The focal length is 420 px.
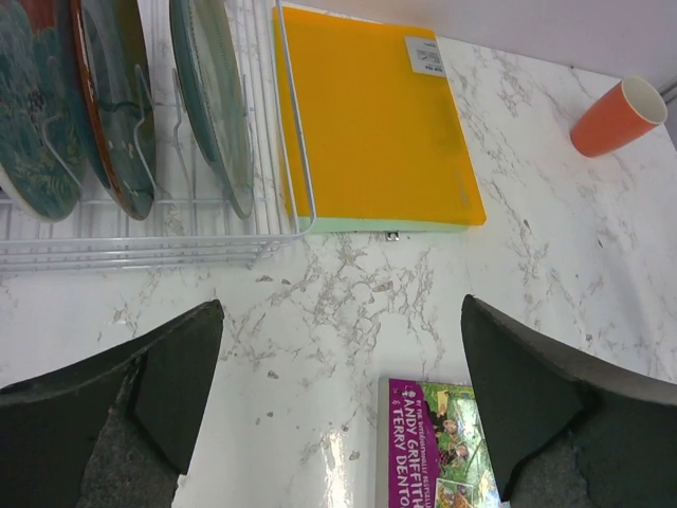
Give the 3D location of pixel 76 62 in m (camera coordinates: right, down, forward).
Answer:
(-0.143, -0.102, 0.218)

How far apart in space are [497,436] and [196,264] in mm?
334

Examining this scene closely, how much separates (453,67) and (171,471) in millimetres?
649

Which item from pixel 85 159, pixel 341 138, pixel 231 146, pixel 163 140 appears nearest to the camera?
pixel 231 146

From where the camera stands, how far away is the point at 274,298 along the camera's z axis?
402mm

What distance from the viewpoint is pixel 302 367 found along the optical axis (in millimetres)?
386

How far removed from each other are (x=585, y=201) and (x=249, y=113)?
49.1 cm

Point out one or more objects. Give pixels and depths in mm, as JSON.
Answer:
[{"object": "rack", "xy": [138, 254], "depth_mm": 370}, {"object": "orange folder", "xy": [370, 116], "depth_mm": 507}, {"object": "orange mug", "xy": [617, 116], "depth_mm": 573}, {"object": "purple book", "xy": [439, 445], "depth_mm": 377}]

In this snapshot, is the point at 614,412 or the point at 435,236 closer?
the point at 614,412

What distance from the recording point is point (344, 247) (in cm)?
44.7

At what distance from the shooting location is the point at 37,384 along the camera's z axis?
0.075 m

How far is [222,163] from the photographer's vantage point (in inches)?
10.39

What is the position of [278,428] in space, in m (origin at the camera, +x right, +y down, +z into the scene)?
(-0.058, 0.151, 0.361)

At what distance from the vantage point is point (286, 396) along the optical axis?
1.223 ft

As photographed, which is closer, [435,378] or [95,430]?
[95,430]

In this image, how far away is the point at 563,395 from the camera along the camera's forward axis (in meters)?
0.078

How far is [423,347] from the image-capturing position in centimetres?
43.5

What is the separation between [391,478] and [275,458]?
101mm
